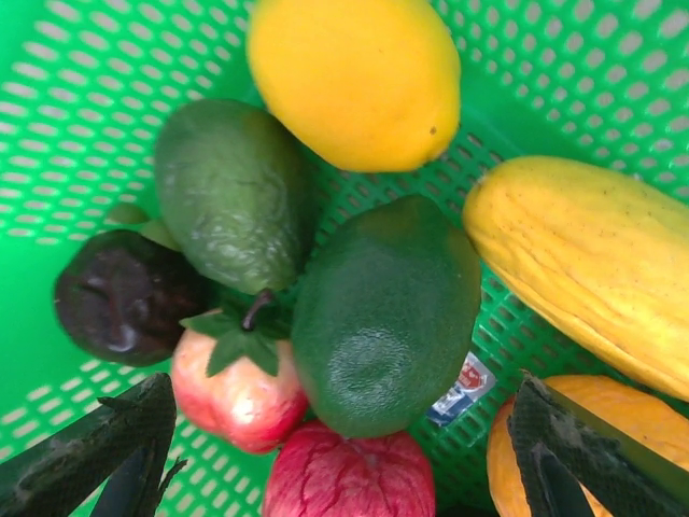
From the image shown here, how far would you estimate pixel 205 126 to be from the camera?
0.146m

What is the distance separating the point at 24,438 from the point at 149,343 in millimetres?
57

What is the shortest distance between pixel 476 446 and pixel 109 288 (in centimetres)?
17.0

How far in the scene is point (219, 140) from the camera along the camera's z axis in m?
0.145

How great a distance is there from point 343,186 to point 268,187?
0.160 ft

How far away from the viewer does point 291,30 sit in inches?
5.39

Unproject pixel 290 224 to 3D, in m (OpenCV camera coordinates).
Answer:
(-0.019, -0.012, 0.157)

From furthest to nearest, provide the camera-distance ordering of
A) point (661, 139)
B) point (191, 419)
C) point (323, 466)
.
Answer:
1. point (191, 419)
2. point (323, 466)
3. point (661, 139)

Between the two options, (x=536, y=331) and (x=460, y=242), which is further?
(x=536, y=331)

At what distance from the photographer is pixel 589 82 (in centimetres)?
12.9

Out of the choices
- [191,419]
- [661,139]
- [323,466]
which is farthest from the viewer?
[191,419]

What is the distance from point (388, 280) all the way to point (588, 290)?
60 millimetres

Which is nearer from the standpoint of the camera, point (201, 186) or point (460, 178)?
point (201, 186)

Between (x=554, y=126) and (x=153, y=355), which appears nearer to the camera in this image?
(x=554, y=126)

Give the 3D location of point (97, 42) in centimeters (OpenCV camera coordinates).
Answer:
(-8.2, -7.2, 14.1)

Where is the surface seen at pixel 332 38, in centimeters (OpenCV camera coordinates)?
(-0.3, -6.7, 13.1)

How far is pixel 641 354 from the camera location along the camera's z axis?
0.129 meters

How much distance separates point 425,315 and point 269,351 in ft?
0.218

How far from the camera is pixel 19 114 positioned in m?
0.140

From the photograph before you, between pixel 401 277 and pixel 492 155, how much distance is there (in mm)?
79

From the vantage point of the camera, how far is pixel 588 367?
17.5cm

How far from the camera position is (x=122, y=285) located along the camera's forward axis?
0.547 feet

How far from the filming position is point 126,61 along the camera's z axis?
0.501 feet
